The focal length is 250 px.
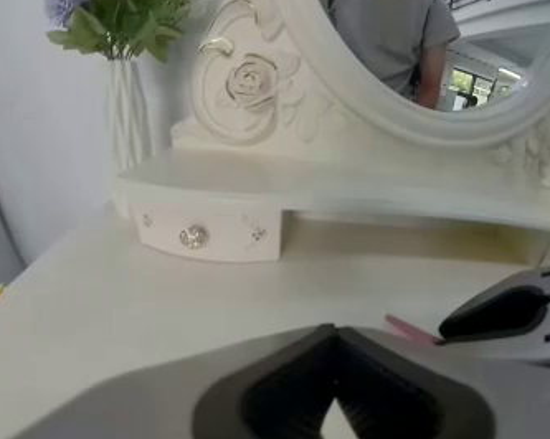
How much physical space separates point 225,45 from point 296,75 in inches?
3.78

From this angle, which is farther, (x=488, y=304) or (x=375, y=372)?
(x=488, y=304)

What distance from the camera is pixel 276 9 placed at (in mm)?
240

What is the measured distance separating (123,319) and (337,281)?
21.4cm

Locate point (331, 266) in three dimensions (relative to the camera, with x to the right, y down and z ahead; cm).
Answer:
(6.4, 5.6, 28.3)

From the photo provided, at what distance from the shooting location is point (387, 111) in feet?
0.899

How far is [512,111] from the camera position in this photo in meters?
0.231

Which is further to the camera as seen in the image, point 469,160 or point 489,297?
point 469,160

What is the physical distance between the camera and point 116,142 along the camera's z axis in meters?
0.293

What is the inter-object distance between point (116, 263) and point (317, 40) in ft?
1.136

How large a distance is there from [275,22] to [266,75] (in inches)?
2.58

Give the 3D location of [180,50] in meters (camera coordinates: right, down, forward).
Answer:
(-0.136, -0.221, 0.297)

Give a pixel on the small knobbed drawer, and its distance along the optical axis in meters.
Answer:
(194, 236), 0.258 meters

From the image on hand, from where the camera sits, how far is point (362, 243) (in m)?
0.321

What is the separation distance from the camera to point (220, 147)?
338 mm

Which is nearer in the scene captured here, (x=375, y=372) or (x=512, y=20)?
(x=375, y=372)

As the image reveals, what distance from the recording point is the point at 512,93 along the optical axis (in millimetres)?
241

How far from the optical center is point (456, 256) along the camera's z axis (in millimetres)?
290
